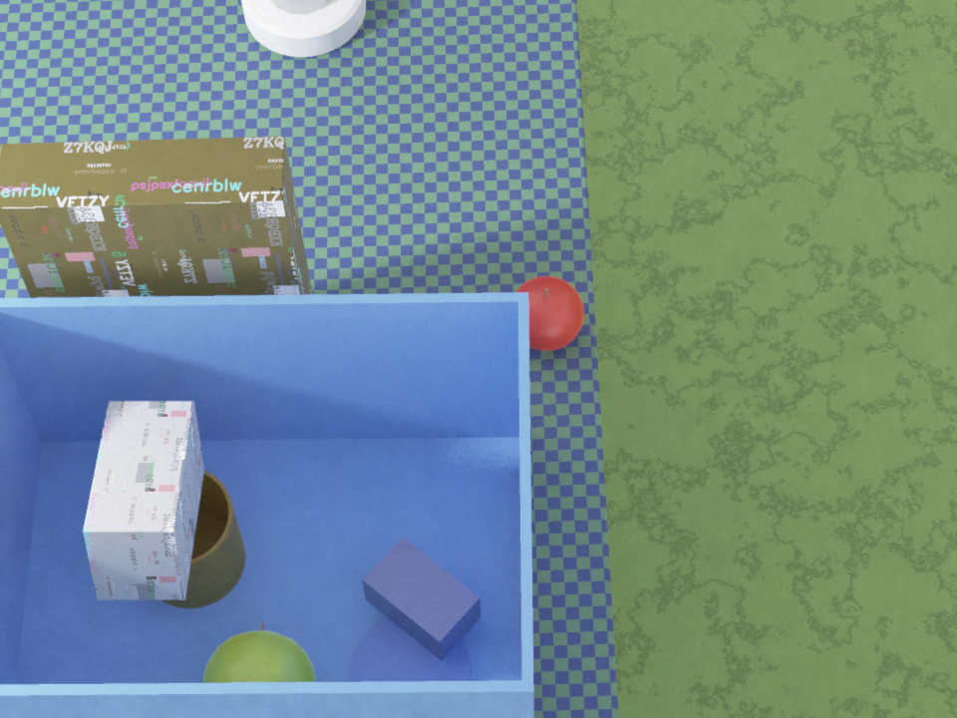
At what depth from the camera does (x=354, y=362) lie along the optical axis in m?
1.620

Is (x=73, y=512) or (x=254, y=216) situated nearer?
(x=254, y=216)

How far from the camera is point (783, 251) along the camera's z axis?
2588mm

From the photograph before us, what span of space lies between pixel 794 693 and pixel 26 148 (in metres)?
1.162

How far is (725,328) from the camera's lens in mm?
2540

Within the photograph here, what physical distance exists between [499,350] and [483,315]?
0.054 metres

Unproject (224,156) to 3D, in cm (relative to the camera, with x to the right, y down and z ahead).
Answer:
(-17.7, -14.1, 150.3)

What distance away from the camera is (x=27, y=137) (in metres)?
1.884

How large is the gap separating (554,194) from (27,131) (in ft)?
1.529

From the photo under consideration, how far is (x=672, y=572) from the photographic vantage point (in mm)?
2393

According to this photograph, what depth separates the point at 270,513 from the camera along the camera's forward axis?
67.06 inches

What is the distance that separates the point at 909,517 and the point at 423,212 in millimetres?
843

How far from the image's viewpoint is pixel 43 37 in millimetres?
1936

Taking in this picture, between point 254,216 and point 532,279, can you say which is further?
point 532,279

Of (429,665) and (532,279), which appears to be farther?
(532,279)

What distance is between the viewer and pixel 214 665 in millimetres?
1569

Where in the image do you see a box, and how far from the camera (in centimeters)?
(145, 502), 150.7 centimeters

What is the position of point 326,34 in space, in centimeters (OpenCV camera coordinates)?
(-13.4, -28.5, 189.4)
